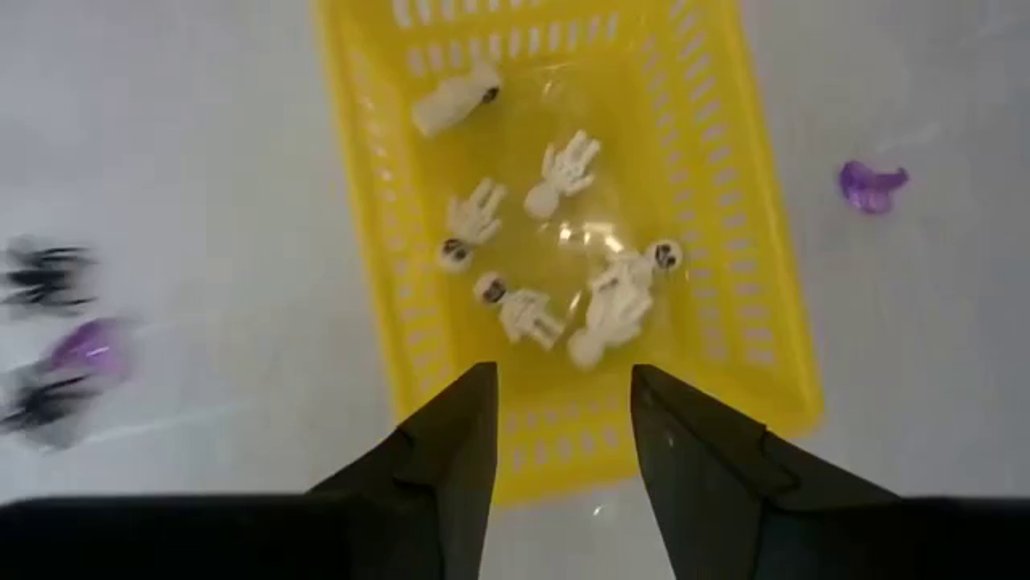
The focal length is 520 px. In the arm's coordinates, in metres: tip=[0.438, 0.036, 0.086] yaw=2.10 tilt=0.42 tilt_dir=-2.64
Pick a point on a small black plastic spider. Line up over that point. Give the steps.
Small black plastic spider: pixel (44, 276)
Where the gripper would land: (546, 363)
Gap right in the picture ≈ -0.181 m
Gap up in the picture ≈ 0.032 m
Picture right, in the arm's axes = (cos(yaw), sin(yaw)) = (cos(2.10), sin(2.10)) = (-0.505, 0.863)
Picture up, in the arm's axes = (-sin(yaw), cos(yaw)) = (-0.863, -0.505)
Move = gap right × picture right + gap up × picture up = -0.181 × (-0.505, 0.863) + 0.032 × (-0.863, -0.505) = (0.064, -0.172) m
Target = tip + move = (0.438, 0.036) + (0.064, -0.172) = (0.502, -0.136) m
Length of the move = √(0.064² + (-0.172)²) = 0.184 m
Lined up before the move (within 0.02 m)? 0.184 ≥ 0.02, so no
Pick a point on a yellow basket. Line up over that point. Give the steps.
Yellow basket: pixel (646, 57)
Where the gripper would land: (546, 363)
Gap right in the picture ≈ 0.035 m
Gap up in the picture ≈ 0.108 m
Picture right, in the arm's axes = (cos(yaw), sin(yaw)) = (cos(2.10), sin(2.10)) = (-0.505, 0.863)
Picture up, in the arm's axes = (-sin(yaw), cos(yaw)) = (-0.863, -0.505)
Move = gap right × picture right + gap up × picture up = 0.035 × (-0.505, 0.863) + 0.108 × (-0.863, -0.505) = (-0.111, -0.024) m
Target = tip + move = (0.438, 0.036) + (-0.111, -0.024) = (0.327, 0.012) m
Length of the move = √((-0.111)² + (-0.024)²) = 0.114 m
Lined up before the move (within 0.02 m)? 0.114 ≥ 0.02, so no
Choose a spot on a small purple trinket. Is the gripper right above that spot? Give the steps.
Small purple trinket: pixel (866, 186)
Where the gripper would land: (546, 363)
Gap right in the picture ≈ 0.124 m
Gap up in the picture ≈ 0.066 m
Picture right, in the arm's axes = (cos(yaw), sin(yaw)) = (cos(2.10), sin(2.10)) = (-0.505, 0.863)
Picture up, in the arm's axes = (-sin(yaw), cos(yaw)) = (-0.863, -0.505)
Move = gap right × picture right + gap up × picture up = 0.124 × (-0.505, 0.863) + 0.066 × (-0.863, -0.505) = (-0.120, 0.074) m
Target = tip + move = (0.438, 0.036) + (-0.120, 0.074) = (0.318, 0.110) m
Length of the move = √((-0.120)² + 0.074²) = 0.141 m
Lined up (within 0.02 m)? 0.141 ≥ 0.02, so no
